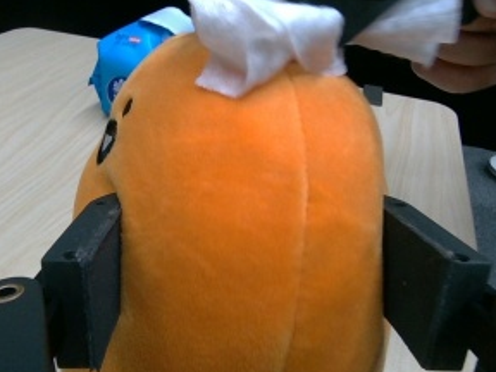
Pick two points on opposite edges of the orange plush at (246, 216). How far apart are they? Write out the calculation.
True span: about 5.7 cm
Edge pixels: (123, 216), (381, 216)
Apparent span = 381 - 123 = 258 px
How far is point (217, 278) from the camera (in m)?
0.073
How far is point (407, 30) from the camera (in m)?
0.095
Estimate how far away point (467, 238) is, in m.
0.245
